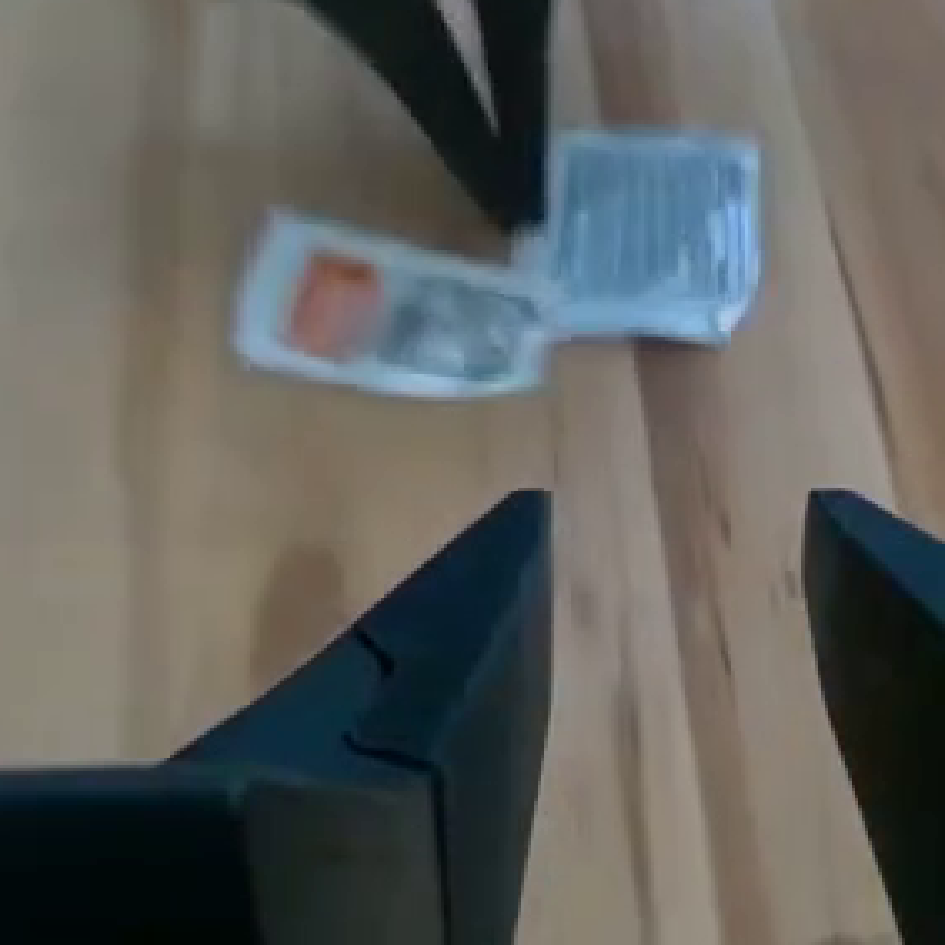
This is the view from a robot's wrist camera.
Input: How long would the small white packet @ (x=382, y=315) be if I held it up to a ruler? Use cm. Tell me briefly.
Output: The physical length of the small white packet @ (x=382, y=315) comes to roughly 6.2 centimetres.
